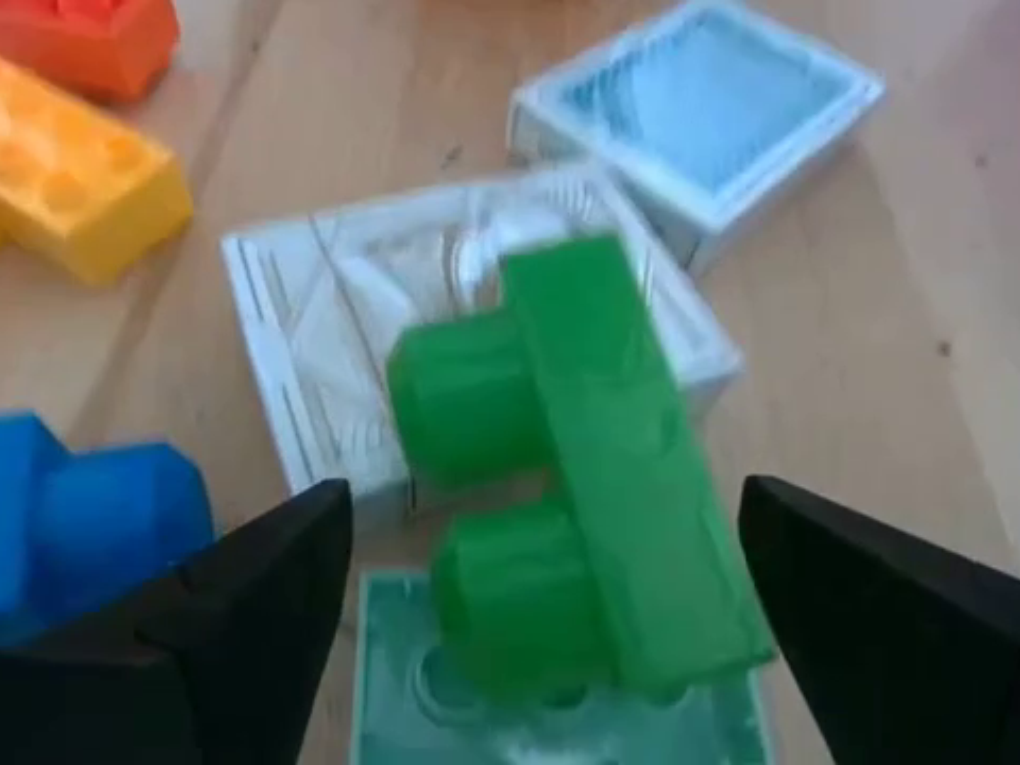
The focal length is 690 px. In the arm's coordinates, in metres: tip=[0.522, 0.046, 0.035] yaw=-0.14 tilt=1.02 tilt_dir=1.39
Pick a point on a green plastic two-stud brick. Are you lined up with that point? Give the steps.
Green plastic two-stud brick: pixel (562, 479)
Going straight down, the gripper lands at: (545, 501)
Offset right in the picture ≈ 0.000 m
Offset up in the picture ≈ -0.006 m (measured parallel to the ground, though from here the point appears above the landing spot)
Picture right, in the arm's axes = (cos(yaw), sin(yaw)) = (cos(-0.14), sin(-0.14)) = (0.990, -0.140)
Picture up, in the arm's axes = (-sin(yaw), cos(yaw)) = (0.140, 0.990)
Move = offset right · picture right + offset up · picture up = 0.000 · (0.990, -0.140) + (-0.006) · (0.140, 0.990) = (-0.001, -0.006) m
New position = tip + move = (0.522, 0.046) + (-0.001, -0.006) = (0.521, 0.040) m
Distance to move = √((-0.001)² + (-0.006)²) = 0.006 m
Lined up (within 0.02 m)? 0.006 < 0.02, so yes
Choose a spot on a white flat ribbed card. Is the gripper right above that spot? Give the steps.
White flat ribbed card: pixel (334, 287)
Going straight down, the gripper lands at: (545, 501)
Offset right in the picture ≈ -0.039 m
Offset up in the picture ≈ 0.046 m
Picture right, in the arm's axes = (cos(yaw), sin(yaw)) = (cos(-0.14), sin(-0.14)) = (0.990, -0.140)
Picture up, in the arm's axes = (-sin(yaw), cos(yaw)) = (0.140, 0.990)
Move = offset right · picture right + offset up · picture up = -0.039 · (0.990, -0.140) + 0.046 · (0.140, 0.990) = (-0.032, 0.051) m
New position = tip + move = (0.522, 0.046) + (-0.032, 0.051) = (0.490, 0.097) m
Distance to move = √((-0.032)² + 0.051²) = 0.060 m
Lined up (within 0.02 m)? 0.060 ≥ 0.02, so no
